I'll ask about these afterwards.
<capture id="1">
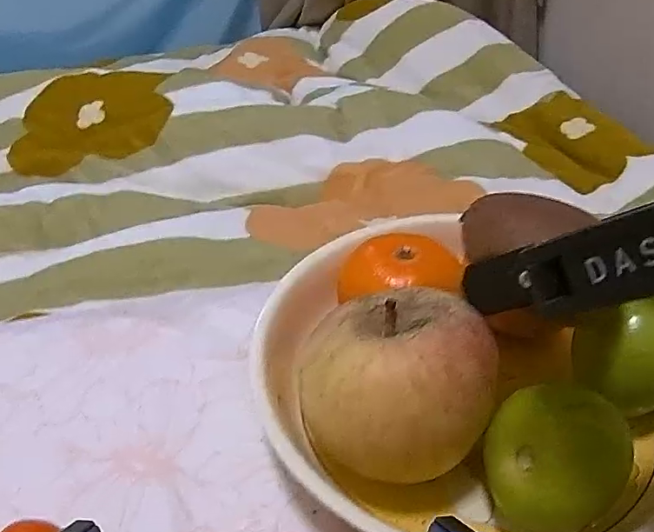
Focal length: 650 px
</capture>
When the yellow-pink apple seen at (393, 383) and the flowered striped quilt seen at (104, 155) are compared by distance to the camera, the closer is the yellow-pink apple.
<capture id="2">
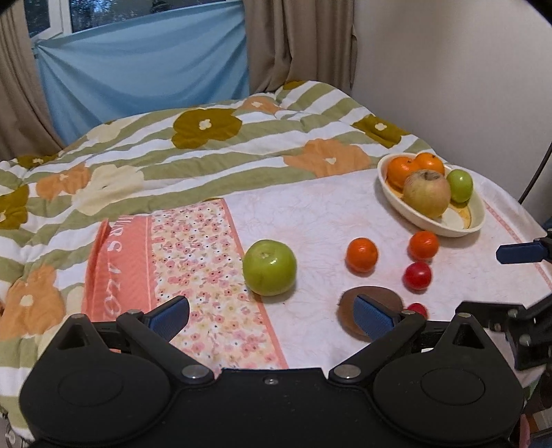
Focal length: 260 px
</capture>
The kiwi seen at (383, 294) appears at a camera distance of 21.8 cm.
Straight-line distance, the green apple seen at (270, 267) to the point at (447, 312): 20.9 cm.
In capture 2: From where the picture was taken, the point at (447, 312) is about 23.4 cm away.
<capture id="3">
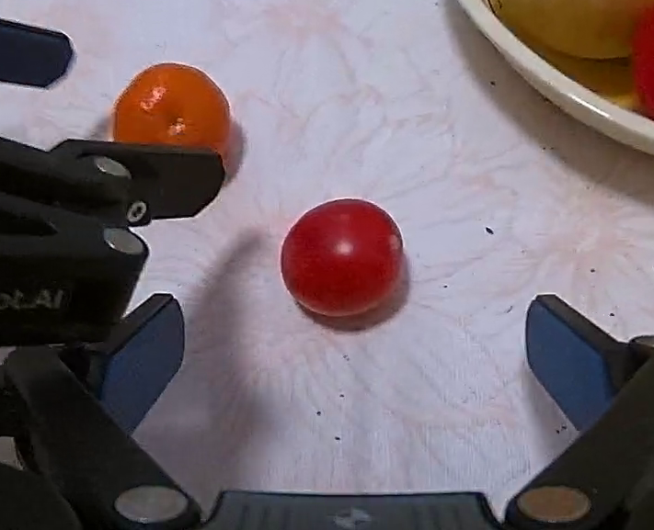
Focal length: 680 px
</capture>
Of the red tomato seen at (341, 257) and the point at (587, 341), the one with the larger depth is the red tomato seen at (341, 257).
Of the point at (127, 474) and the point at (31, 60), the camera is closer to the point at (127, 474).
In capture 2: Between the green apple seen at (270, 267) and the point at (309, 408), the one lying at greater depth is the green apple seen at (270, 267).
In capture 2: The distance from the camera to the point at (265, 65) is 109.7 cm.
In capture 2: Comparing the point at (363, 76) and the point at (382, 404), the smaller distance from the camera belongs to the point at (382, 404).
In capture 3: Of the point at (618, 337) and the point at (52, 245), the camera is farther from the point at (618, 337).
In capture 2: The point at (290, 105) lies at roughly 110.2 cm from the camera.
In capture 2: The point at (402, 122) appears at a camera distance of 111.4 cm.
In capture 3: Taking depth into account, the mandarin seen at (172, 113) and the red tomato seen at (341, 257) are 6.7 cm apart.
